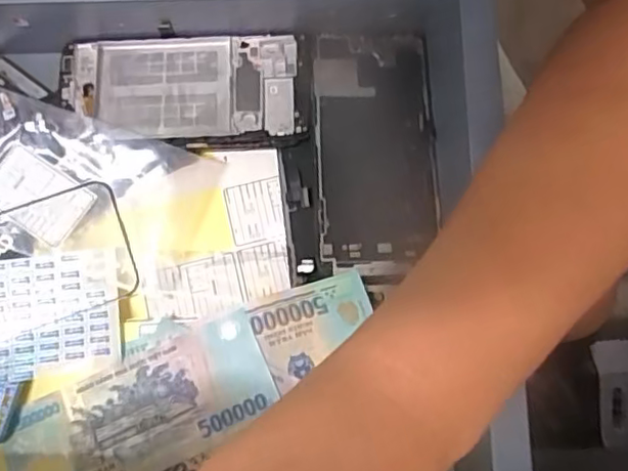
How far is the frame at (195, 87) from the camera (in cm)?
38.1
